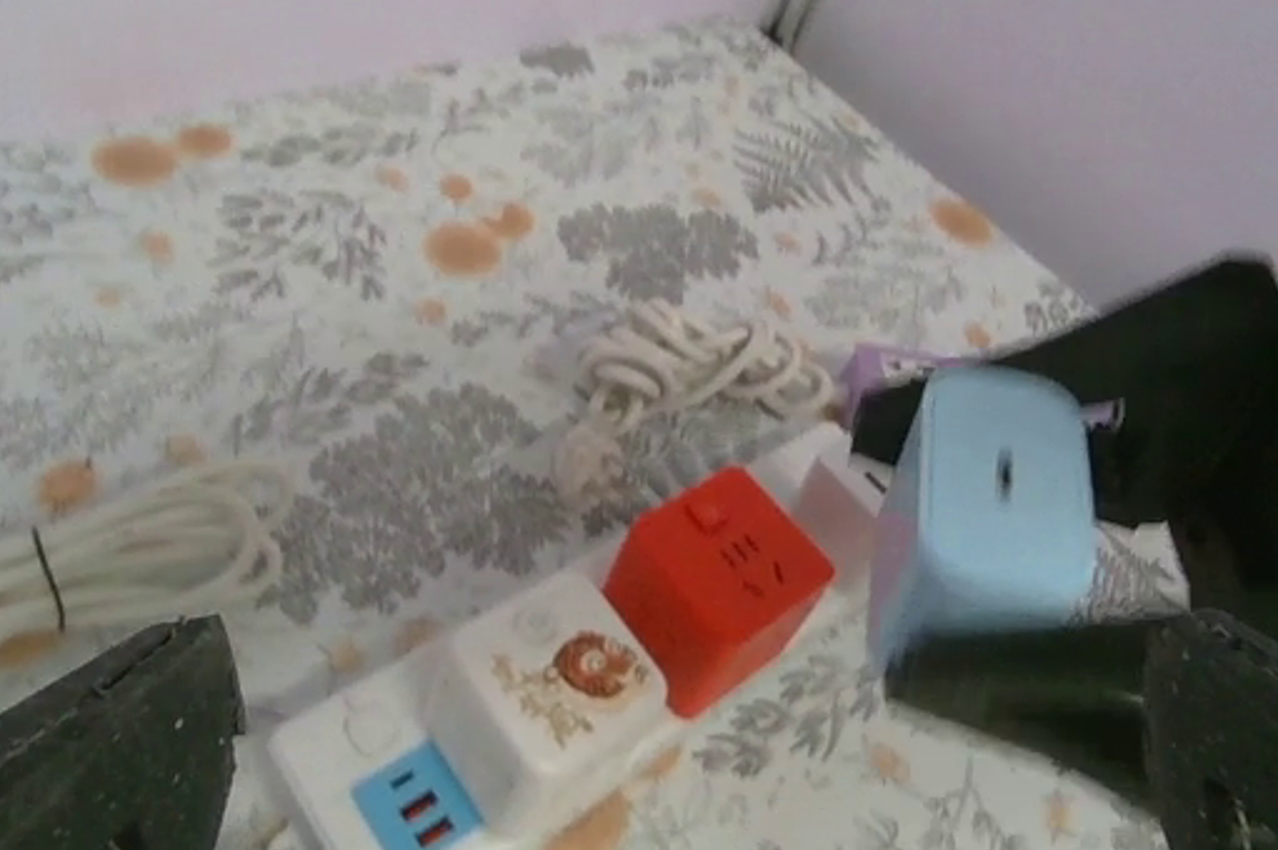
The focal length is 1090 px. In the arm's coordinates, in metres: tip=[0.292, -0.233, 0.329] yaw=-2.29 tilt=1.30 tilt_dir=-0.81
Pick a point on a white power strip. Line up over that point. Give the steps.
White power strip: pixel (391, 811)
Where the gripper would land: below the image
Offset right in the image ≈ -0.012 m
Offset up in the image ≈ 0.101 m
Image right, in the arm's axes = (cos(yaw), sin(yaw)) = (cos(-2.29), sin(-2.29)) = (-0.659, -0.752)
Image up, in the arm's axes = (-sin(yaw), cos(yaw)) = (0.752, -0.659)
Move = offset right × image right + offset up × image up = -0.012 × (-0.659, -0.752) + 0.101 × (0.752, -0.659) = (0.084, -0.058) m
Goal = tip + move = (0.292, -0.233) + (0.084, -0.058) = (0.376, -0.291) m
Length of the move = √(0.084² + (-0.058)²) = 0.102 m
Lined up before moving (within 0.02 m)? 0.102 ≥ 0.02, so no
